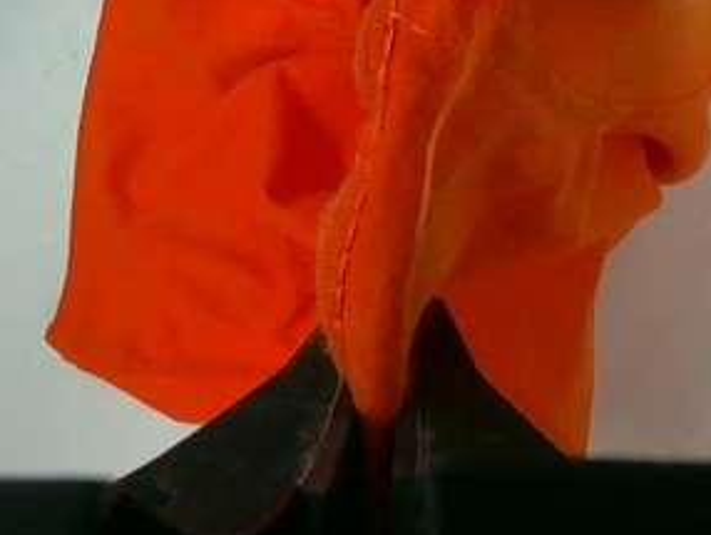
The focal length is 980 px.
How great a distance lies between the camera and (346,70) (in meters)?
0.427

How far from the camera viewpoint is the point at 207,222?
0.471 metres

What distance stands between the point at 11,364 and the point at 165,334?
110mm

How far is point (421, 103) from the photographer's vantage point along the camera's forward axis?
10.6cm

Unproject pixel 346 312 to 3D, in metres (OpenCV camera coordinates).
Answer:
(-0.001, 0.005, 0.105)

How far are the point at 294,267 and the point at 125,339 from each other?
0.107 metres

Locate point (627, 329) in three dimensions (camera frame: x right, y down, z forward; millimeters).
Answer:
(112, 25, 394)

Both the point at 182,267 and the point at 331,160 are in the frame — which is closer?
the point at 331,160

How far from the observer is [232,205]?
46.2cm

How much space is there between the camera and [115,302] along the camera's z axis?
0.502m

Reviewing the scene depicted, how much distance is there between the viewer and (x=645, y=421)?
0.392m

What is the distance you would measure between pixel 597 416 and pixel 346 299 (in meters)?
0.317

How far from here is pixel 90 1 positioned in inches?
20.27

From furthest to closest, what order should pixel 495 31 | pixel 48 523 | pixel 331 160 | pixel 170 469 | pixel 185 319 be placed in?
pixel 185 319 → pixel 331 160 → pixel 495 31 → pixel 170 469 → pixel 48 523

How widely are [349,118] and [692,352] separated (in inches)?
6.95

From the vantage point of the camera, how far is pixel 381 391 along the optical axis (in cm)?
10.3

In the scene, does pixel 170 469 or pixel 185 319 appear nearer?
pixel 170 469

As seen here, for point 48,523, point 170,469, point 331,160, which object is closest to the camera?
point 48,523

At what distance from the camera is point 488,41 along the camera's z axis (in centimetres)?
10.8

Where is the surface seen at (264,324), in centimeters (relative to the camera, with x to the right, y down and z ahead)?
(-4.1, 2.6, 46.1)

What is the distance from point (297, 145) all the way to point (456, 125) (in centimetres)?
33.2
